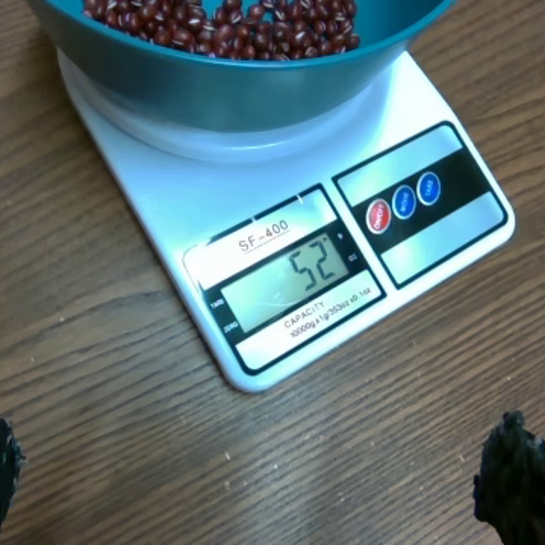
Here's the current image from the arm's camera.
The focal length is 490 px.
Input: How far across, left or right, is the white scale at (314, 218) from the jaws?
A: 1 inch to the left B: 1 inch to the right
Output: B: 1 inch to the right
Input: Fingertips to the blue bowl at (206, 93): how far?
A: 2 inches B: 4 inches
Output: B: 4 inches
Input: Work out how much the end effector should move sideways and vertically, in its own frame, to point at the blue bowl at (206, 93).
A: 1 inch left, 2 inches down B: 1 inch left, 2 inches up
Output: B: 1 inch left, 2 inches up
